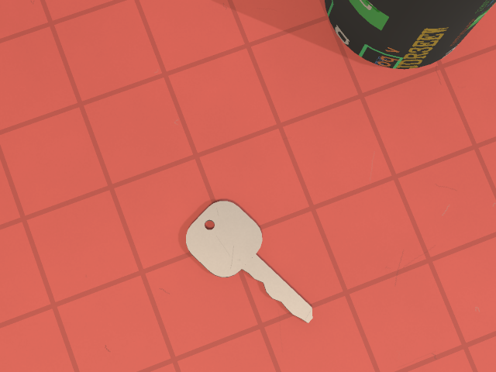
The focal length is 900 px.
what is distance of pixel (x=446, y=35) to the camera Roughly 329 mm
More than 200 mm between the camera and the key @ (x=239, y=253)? Yep
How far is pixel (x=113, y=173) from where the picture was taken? Roughly 360 mm
